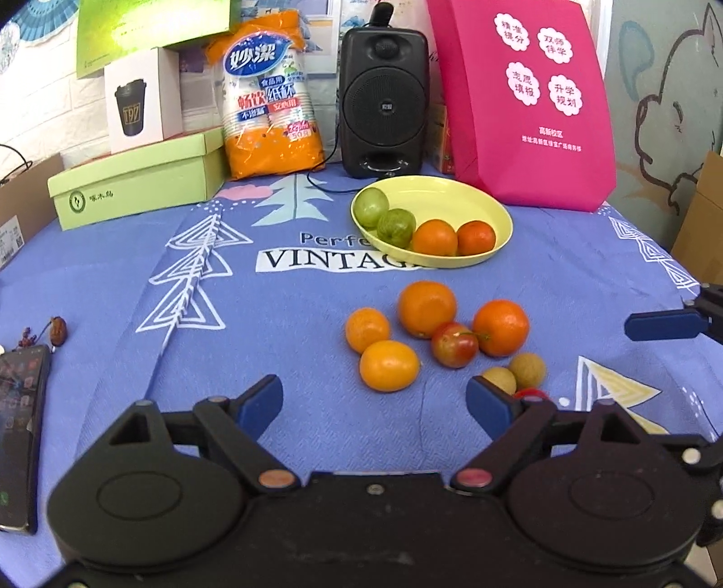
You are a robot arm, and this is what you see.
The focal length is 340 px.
Tell me how far into the scene the red-green fruit near (454, 343) sits, measured from the camera. Report lengths in m. Just the number.
=> 0.212
Estimate the camera's range to the black speaker near (384, 99). Report lengths in m. Just the number.
=> 0.408
Which has more distance from the camera: the green box near (136, 181) or the surface at (500, 345)?
=> green box near (136, 181)
Let me check the distance from the red-green fruit near (454, 343) to the green box near (136, 181). Report lengths in m. Just the number.
=> 0.447
For this image, determine the depth of the yellow plate near (456, 199). Report lengths in m. Just the number.
=> 0.426
Measure the pink bag near (524, 99) to the yellow plate near (456, 199), straight line. Report lengths in m. Just the number.
=> 0.197
